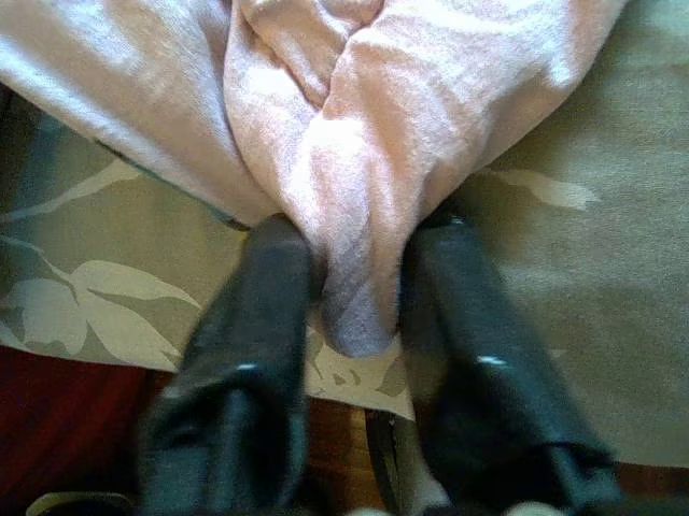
### Which is further into the scene, the surface at x=669, y=22 or the surface at x=125, y=208?
the surface at x=125, y=208

### What is the depth value of the surface at x=421, y=86? Roughly is fine.
7 centimeters

### How far into the scene is the surface at x=520, y=45, counting from the camera? Roughly is fine.
7 centimeters

### How much distance separates the camera from the surface at x=89, y=122? Roughly is fine.
9 centimeters

### From this vantage point, how far off is the surface at x=367, y=209? Roughly is fine.
8 centimeters

### How far is the surface at x=624, y=263 from where the picture was taken? Roughly is fine.
9 centimeters

